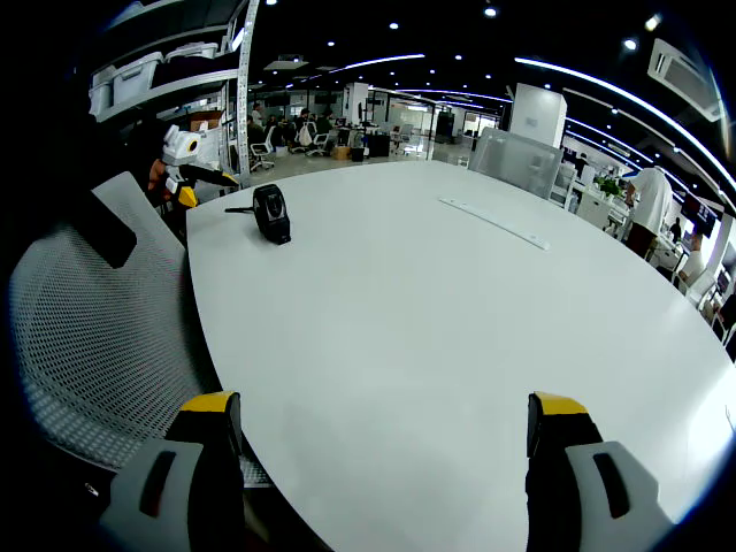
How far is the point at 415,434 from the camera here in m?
0.17

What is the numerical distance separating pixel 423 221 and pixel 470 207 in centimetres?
18.7

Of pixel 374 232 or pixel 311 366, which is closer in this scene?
pixel 311 366

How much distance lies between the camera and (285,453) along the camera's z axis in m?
0.15

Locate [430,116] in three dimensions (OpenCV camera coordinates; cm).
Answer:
(138.5, -428.1, 512.6)

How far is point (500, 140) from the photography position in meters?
0.94

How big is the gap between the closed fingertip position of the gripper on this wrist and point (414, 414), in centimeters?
8.2

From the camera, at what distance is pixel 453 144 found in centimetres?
519.8

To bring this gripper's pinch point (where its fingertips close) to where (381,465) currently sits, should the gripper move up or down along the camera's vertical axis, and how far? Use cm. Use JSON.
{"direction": "down", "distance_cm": 7.7}

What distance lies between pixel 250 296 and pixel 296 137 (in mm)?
5254

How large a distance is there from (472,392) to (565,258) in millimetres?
449

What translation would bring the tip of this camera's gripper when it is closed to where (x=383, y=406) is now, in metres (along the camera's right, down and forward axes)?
(0.002, 0.044, 0.064)

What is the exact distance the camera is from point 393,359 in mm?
230

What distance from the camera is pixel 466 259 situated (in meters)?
0.39

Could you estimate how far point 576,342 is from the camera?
0.25 metres

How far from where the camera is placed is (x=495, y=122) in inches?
180.35

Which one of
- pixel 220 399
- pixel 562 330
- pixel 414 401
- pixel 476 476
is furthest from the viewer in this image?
pixel 562 330

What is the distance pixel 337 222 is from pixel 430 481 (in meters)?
0.44

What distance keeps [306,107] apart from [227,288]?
670.7cm

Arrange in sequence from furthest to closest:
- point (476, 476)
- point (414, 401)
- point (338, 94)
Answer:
point (338, 94)
point (414, 401)
point (476, 476)

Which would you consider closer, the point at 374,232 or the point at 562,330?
the point at 562,330

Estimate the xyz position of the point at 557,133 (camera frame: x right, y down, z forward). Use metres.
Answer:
(3.588, -2.963, 3.158)

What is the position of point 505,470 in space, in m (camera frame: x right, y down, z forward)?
(0.107, 0.157, 0.136)

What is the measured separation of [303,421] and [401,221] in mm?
410

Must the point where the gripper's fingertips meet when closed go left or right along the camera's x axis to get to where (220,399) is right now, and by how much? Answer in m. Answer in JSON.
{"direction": "left", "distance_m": 0.075}

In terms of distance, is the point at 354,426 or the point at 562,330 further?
the point at 562,330

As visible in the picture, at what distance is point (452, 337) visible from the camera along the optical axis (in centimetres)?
25.5
